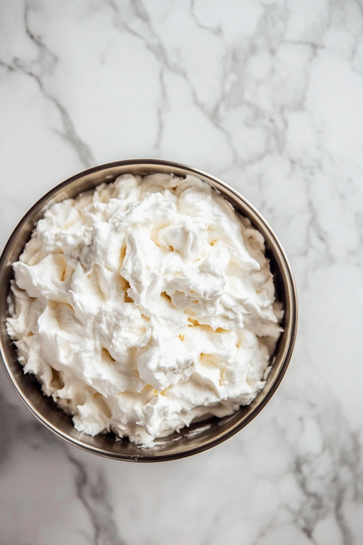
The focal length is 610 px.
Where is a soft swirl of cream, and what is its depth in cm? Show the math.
Location: (144, 307)
Opposite edges: (13, 291), (279, 320)
Apparent size = sqrt((279 - 13)^2 + (320 - 291)^2) = 268 px
Actual size ≈ 17.5 cm
Depth = focal length * actual size / apparent size = 610 * 17.5 / 268 = 39.8 cm
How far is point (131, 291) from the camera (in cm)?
38.3
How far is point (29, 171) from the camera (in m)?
0.464
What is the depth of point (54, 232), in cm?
40.3
